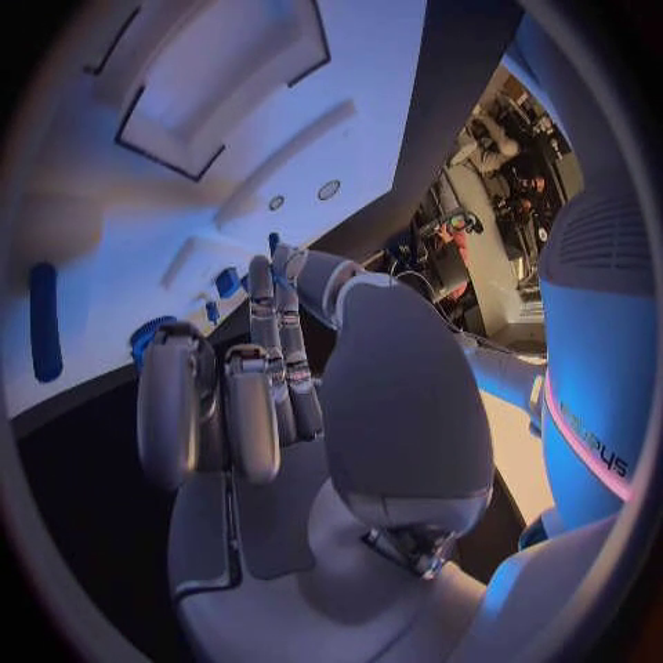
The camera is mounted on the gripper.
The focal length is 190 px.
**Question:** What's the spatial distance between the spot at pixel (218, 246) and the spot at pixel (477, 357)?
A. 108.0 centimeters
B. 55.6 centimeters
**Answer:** B.

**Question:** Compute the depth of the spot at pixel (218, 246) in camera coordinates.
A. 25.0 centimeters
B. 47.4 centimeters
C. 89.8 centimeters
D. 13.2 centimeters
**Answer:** D.

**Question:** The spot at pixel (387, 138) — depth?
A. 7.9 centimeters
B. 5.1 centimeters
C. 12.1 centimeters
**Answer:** C.

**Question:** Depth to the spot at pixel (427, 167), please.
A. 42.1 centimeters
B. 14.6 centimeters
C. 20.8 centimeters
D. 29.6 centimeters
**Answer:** C.

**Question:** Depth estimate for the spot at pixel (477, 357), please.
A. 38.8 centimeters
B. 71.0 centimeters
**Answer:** A.

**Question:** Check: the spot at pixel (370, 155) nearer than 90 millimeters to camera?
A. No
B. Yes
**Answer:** A.

